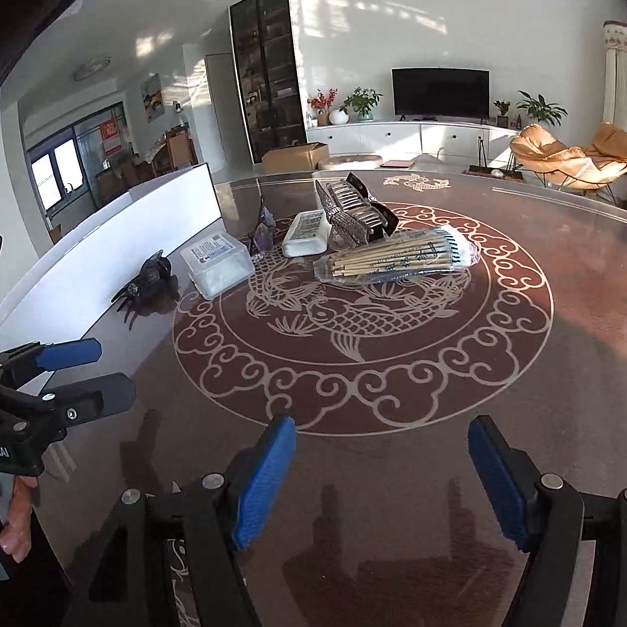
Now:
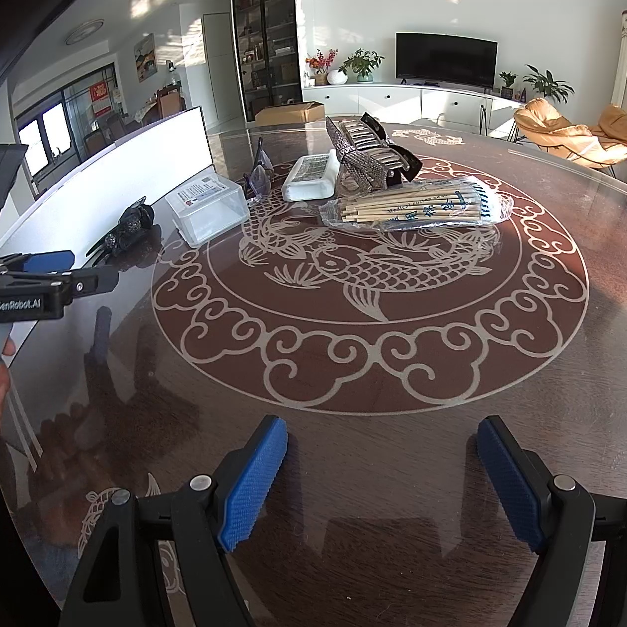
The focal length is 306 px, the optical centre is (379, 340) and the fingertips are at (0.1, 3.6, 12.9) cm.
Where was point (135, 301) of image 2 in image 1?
[157, 342]
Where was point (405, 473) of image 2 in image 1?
[372, 479]
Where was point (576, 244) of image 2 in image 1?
[545, 277]
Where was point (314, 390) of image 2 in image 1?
[304, 417]
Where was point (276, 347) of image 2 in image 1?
[276, 384]
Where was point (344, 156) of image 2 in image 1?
[331, 217]
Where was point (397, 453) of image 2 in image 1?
[366, 465]
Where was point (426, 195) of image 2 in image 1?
[403, 248]
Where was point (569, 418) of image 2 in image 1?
[519, 437]
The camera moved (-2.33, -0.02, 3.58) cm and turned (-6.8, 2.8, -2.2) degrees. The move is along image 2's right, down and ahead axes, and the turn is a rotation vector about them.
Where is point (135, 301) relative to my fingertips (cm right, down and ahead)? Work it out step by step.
Match in image 1: (157, 342)
Lens distortion: too large to triangulate
Depth by eye ~ 17.4 cm
Right of the camera ~ -18.3 cm
Down from the camera ~ -2.9 cm
Offset = (right, down, depth) - fingertips = (-18.3, -2.9, 17.4) - (0.1, 3.6, 12.9) = (-18.4, -6.5, 4.5) cm
Would the fingertips close on that exact spot? no
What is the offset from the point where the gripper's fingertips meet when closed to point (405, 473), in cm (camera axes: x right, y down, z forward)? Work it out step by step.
Match in image 1: (372, 479)
Lens distortion: small
Without the rotation = (372, 479) rotated by (6.8, -2.8, 2.2) degrees = (353, 437)
Disparity in x = 353 - 405 = -52 px
Pixels from centre = 353 - 379 = -26 px
Depth = (focal length * move right - pixels from centre * move ahead) / disparity = (306 * (-2.33) - (-26) * 3.58) / (-52) = (-712.98 - (-93.08)) / (-52) = -619.9 / (-52) = 11.9 cm
Right of the camera ~ 1.1 cm
Down from the camera ~ 5.5 cm
Offset = (right, down, depth) - fingertips = (1.1, 5.5, 11.9) - (0.1, 3.6, 12.9) = (1.0, 1.9, -1.0) cm
Would the fingertips close on that exact spot? maybe
